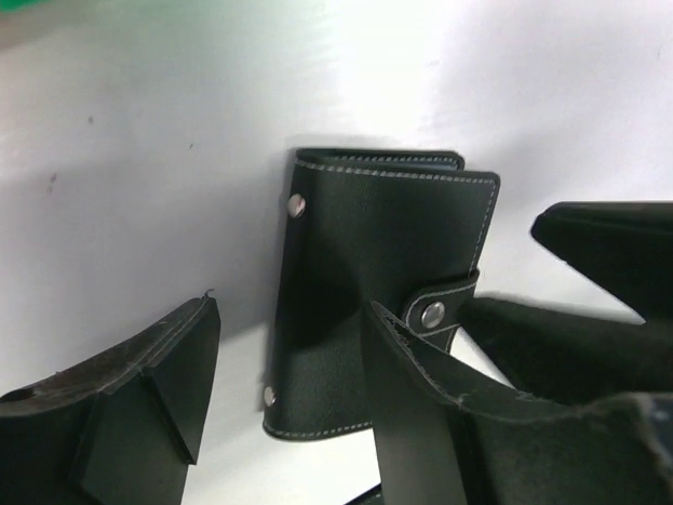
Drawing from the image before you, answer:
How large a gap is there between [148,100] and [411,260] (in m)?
0.098

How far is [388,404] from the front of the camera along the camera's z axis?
100 mm

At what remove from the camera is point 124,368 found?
8.5 cm

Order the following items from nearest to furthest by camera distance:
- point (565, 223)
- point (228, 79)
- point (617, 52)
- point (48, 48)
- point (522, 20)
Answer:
1. point (48, 48)
2. point (228, 79)
3. point (565, 223)
4. point (522, 20)
5. point (617, 52)

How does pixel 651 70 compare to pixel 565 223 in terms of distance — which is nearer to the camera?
pixel 565 223

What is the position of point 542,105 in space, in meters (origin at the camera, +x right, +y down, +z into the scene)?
(0.083, -0.059, 0.195)

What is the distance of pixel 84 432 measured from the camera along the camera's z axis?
0.199ft

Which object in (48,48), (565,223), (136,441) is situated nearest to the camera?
(136,441)

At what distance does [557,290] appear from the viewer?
25.9cm

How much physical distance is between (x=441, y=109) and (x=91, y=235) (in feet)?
0.398

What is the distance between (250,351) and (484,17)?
0.140 m

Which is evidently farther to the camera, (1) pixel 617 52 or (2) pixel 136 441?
(1) pixel 617 52

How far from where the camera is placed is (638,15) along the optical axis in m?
0.203

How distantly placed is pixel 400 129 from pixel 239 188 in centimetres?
6.0

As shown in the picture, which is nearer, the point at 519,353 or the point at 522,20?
the point at 519,353

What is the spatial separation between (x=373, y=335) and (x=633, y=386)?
0.187 feet

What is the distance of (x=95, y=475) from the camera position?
63 millimetres

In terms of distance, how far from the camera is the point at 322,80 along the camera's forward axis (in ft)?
0.457

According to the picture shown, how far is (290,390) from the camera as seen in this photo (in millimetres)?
167

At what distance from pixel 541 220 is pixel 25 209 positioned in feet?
0.492

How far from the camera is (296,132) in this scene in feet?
0.465

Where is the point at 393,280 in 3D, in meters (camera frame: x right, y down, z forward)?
(0.020, 0.010, 0.166)

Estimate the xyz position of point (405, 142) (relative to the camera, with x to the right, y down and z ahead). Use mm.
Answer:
(24, -38, 165)
